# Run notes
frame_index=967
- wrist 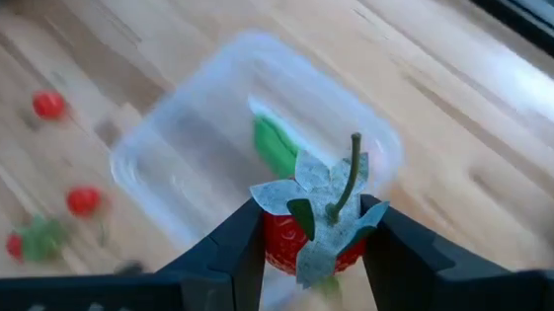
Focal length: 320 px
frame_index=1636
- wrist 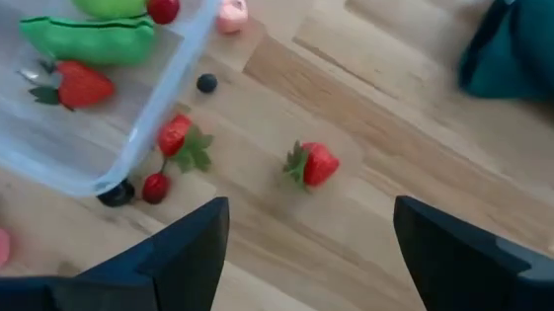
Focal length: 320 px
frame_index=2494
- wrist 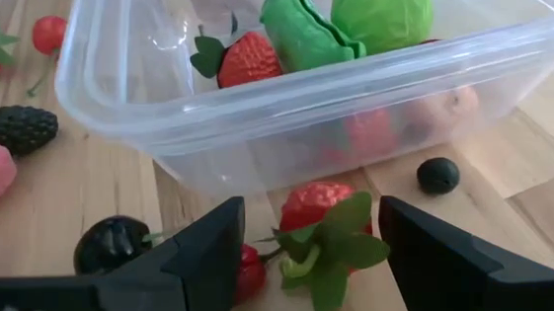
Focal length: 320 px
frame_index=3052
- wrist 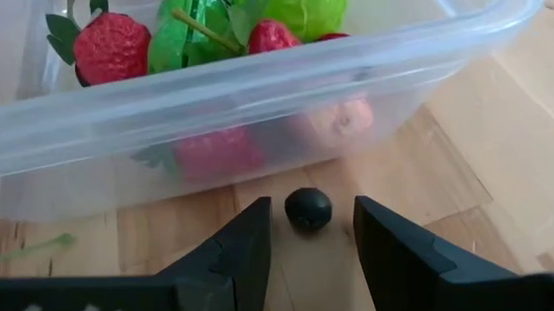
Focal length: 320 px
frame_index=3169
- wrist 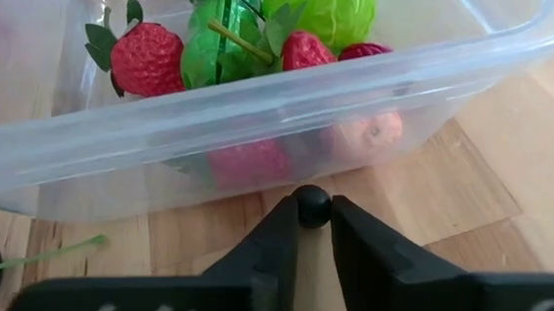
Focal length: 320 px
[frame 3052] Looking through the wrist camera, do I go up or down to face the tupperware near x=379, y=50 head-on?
Up.
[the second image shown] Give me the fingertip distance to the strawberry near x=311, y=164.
12.2 cm.
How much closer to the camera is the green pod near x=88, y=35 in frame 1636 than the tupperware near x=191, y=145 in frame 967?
9.1 cm.
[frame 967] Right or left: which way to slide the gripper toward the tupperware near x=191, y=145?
Left.
